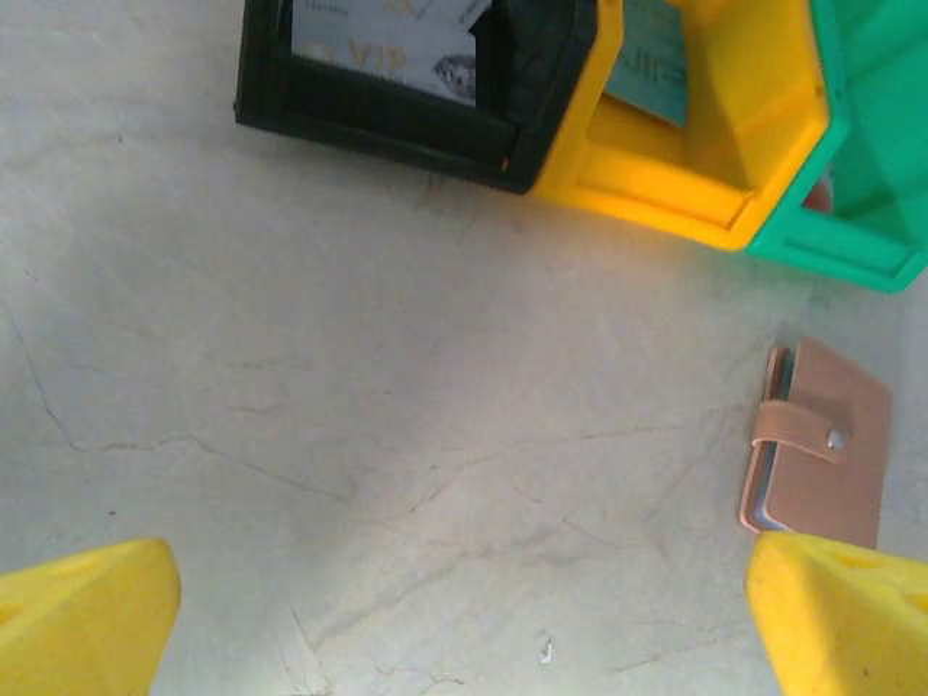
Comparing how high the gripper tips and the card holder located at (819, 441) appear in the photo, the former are lower.
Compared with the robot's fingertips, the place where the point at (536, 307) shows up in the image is higher.
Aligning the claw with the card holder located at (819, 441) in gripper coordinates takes 18.2 cm right and 9.3 cm down.
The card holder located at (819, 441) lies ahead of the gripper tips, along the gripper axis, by 16.5 cm.
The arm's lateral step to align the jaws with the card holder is 18.2 cm right.
